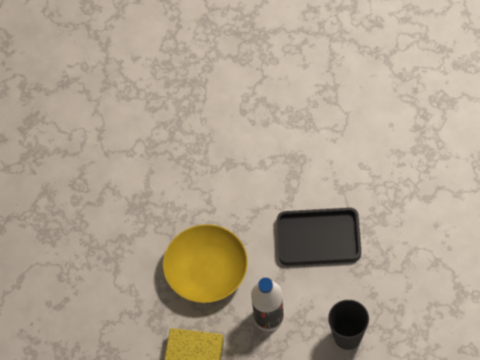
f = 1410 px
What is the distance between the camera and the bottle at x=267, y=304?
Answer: It's 2.90m away.
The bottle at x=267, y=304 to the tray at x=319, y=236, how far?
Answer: Somewhere around 0.28m.
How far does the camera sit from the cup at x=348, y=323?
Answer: That's 3.02m.
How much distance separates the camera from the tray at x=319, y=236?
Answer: Around 3.11m.
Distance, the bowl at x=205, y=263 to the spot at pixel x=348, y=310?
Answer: I get 0.34m.
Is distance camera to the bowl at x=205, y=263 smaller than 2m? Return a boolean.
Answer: False
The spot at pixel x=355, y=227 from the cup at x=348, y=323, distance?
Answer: About 0.23m.
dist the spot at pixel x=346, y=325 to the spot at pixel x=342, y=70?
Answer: 0.64m or so.
